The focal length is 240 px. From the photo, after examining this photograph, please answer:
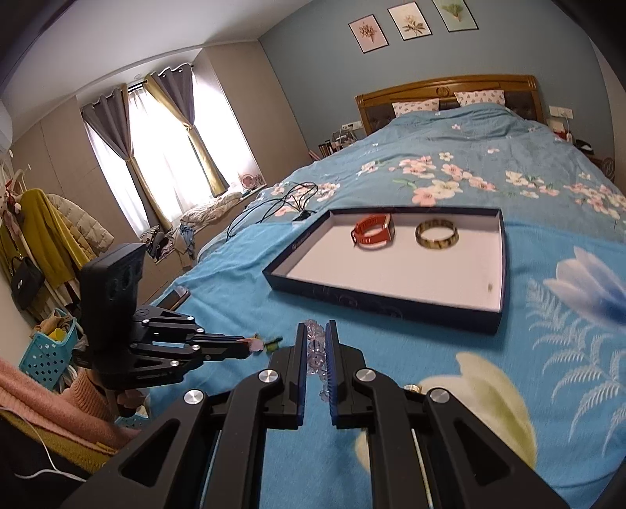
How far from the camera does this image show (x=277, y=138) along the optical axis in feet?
8.29

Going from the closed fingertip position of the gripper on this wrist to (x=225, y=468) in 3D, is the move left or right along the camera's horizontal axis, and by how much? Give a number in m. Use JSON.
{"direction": "left", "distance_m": 0.022}

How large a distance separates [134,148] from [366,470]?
9.115ft

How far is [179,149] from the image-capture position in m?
2.06

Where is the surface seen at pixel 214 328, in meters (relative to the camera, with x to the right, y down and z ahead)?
(-0.146, 0.084, 0.323)

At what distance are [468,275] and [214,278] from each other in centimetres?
43.5

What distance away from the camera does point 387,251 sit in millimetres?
319

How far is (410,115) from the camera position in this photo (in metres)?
1.57

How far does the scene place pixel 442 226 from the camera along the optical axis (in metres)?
0.31

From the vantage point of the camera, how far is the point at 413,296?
239mm

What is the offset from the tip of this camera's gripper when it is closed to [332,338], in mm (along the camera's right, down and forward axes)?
(7, -7, -25)

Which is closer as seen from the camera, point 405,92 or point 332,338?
point 332,338

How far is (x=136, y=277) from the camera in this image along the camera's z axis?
0.621 ft

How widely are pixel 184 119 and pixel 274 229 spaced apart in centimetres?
246.0

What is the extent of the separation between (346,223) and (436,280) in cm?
21.9

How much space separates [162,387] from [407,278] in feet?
1.14

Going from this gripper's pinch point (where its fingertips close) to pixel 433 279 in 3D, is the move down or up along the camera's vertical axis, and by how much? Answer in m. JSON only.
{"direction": "up", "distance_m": 0.027}

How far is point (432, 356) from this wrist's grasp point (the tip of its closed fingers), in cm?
11.7

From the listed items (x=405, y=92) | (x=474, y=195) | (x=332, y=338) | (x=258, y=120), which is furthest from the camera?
(x=258, y=120)

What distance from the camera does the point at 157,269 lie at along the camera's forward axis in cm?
181.1

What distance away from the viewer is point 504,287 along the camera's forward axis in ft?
0.54

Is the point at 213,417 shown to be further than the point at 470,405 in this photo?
No

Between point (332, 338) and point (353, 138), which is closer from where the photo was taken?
point (332, 338)

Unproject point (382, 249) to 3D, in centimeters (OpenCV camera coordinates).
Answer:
(9.5, -3.0, 32.6)

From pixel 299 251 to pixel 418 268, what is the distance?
0.19 metres

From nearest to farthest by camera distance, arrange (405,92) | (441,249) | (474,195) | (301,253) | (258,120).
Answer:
(441,249) < (301,253) < (474,195) < (405,92) < (258,120)

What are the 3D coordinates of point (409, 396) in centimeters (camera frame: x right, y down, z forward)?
(3.4, 4.5, 7.3)
